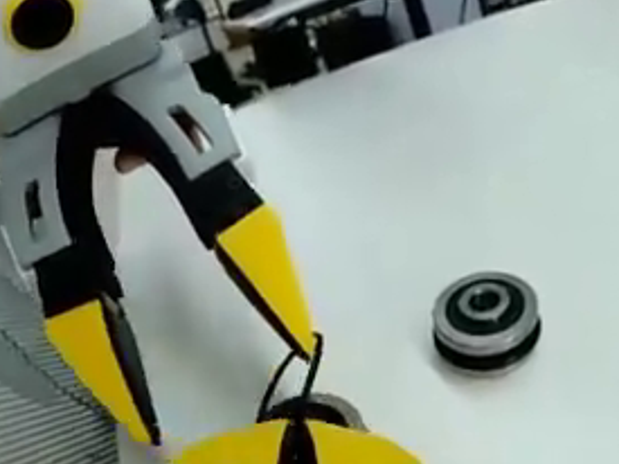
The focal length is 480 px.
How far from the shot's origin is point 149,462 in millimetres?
177

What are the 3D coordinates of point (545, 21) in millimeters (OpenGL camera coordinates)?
(312, 266, -525)

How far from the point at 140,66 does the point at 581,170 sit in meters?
0.240

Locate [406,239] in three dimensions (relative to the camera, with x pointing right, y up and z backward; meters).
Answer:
(0.051, -0.005, -0.251)

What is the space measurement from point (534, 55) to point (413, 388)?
39.9cm

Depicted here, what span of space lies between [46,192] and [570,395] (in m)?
0.199

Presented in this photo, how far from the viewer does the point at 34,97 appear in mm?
152

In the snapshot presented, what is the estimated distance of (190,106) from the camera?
16.7 cm

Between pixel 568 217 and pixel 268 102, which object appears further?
pixel 268 102

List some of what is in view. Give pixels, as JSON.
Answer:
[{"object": "ring", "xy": [487, 318]}]

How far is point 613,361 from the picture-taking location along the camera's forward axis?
0.146 m

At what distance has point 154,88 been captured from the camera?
17.0 centimetres

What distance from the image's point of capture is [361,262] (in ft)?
0.814

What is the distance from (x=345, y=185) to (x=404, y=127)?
0.090 metres

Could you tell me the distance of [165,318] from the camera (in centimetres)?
26.1

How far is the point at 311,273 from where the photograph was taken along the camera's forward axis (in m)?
0.255

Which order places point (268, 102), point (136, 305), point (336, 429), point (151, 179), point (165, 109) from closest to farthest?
1. point (336, 429)
2. point (165, 109)
3. point (136, 305)
4. point (151, 179)
5. point (268, 102)

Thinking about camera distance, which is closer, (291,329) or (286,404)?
(291,329)
